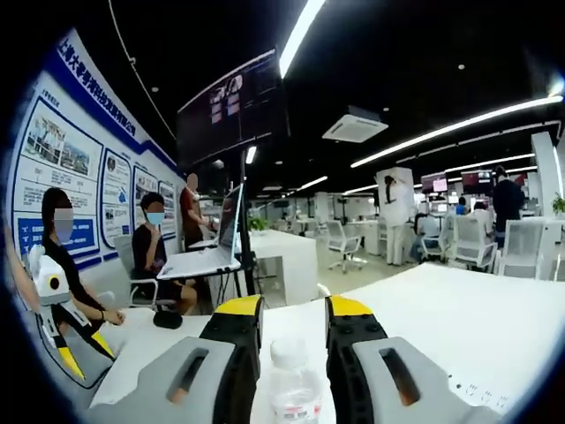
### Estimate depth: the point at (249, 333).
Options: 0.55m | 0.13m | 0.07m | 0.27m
0.07m

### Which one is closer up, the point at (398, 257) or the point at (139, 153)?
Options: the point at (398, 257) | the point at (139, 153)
the point at (139, 153)

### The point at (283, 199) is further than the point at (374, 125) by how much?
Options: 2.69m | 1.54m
2.69m

